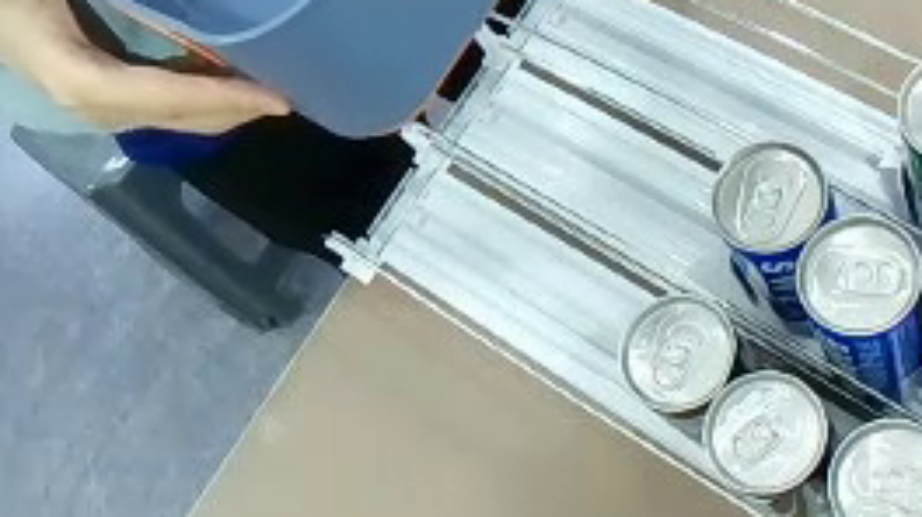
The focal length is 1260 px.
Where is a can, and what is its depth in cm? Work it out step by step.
Location: (857, 274)
Opposite edges: (805, 307), (916, 307)
Span in pixels = 916 - 805 = 111 px
Actual span ≈ 4.6 cm
Distance = focal length * actual span / span in pixels = 1260 * 4.6 / 111 = 52.2 cm
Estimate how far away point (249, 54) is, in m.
0.424
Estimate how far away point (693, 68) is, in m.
0.700
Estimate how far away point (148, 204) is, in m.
1.527
